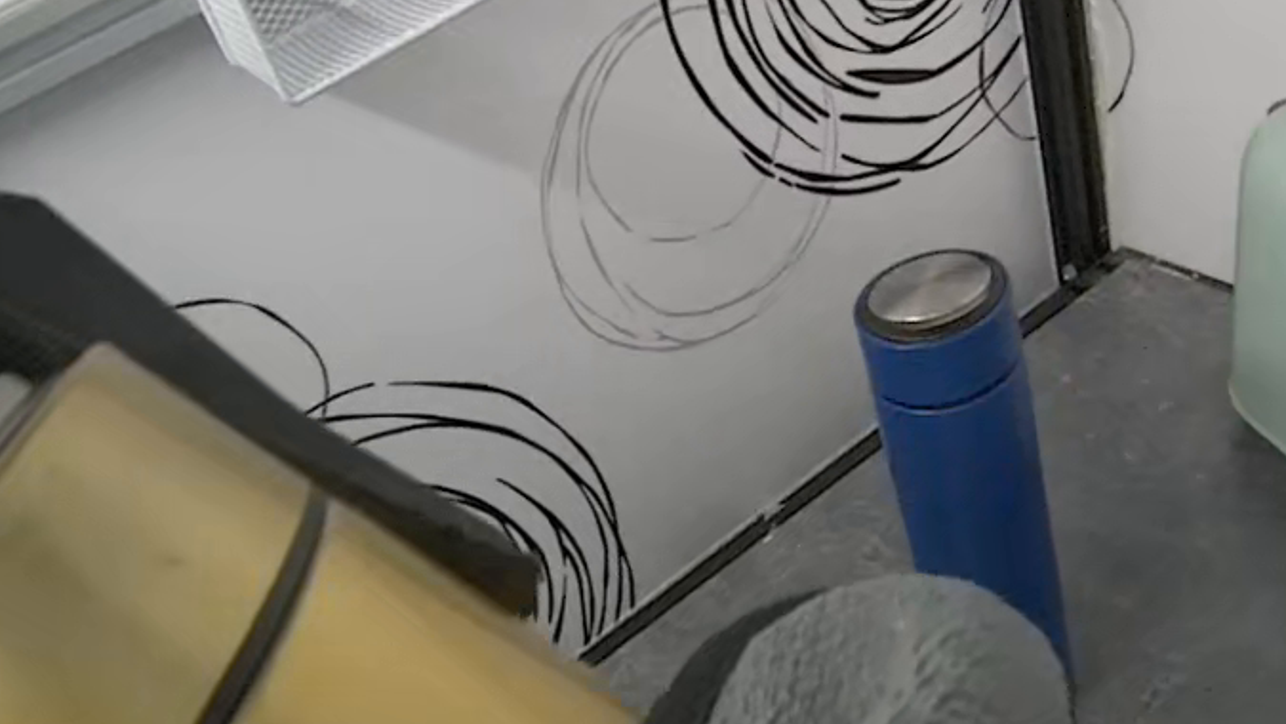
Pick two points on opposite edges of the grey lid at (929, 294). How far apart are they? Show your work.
True size ≈ 5.7 cm
Opposite edges: (860, 312), (1004, 276)
Size in the image = √((1004 - 860)² + (312 - 276)²) = 148 px
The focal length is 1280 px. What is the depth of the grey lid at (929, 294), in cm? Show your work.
Depth = focal length × true size / size in the image = 1280 × 5.7 / 148 = 49.3 cm
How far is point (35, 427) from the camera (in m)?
0.123
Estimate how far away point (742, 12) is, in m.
0.717
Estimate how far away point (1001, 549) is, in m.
0.548
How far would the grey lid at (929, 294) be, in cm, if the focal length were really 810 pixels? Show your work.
Depth = focal length × true size / size in the image = 810 × 5.7 / 148 = 31.2 cm
